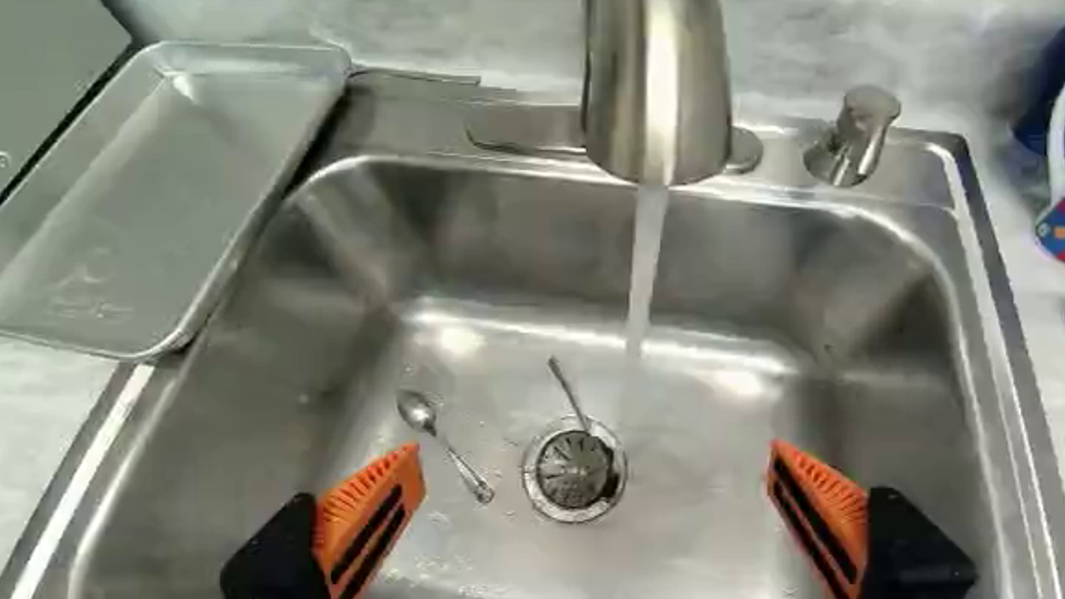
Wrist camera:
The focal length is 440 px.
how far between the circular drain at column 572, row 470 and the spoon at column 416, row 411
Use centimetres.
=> 18.5 cm
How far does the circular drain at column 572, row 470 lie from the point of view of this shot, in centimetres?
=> 48.4 cm
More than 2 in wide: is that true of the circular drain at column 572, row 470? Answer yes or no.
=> yes
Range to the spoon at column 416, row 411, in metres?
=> 0.490 m
